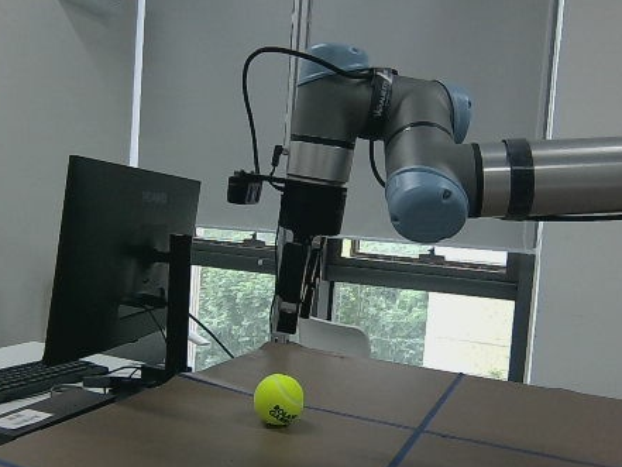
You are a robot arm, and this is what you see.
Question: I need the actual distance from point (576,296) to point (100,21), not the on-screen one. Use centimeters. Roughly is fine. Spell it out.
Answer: two hundred four centimetres

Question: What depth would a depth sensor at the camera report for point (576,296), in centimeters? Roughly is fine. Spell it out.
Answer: two hundred twenty-four centimetres

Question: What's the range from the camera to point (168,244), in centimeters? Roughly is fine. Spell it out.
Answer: one hundred twenty-nine centimetres

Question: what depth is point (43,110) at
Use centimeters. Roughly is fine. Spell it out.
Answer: two hundred thirty centimetres

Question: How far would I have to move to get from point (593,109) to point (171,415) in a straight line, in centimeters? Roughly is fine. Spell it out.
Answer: one hundred ninety centimetres

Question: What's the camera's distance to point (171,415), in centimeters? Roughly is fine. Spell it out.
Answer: eighty-seven centimetres

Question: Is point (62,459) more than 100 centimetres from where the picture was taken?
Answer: no

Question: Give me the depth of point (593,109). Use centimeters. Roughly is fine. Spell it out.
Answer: two hundred twenty-five centimetres

